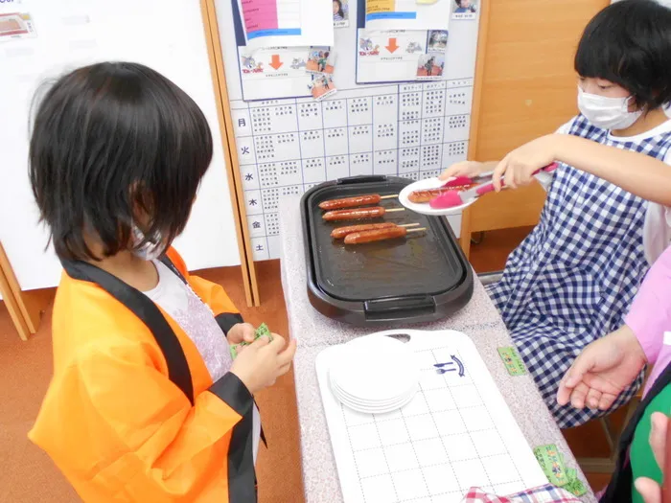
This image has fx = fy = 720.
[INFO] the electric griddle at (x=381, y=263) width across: 0.4m
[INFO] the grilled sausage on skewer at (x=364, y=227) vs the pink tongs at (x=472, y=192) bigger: The pink tongs
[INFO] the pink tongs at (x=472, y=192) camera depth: 1.5m
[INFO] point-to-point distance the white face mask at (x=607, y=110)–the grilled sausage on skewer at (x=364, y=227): 0.6m
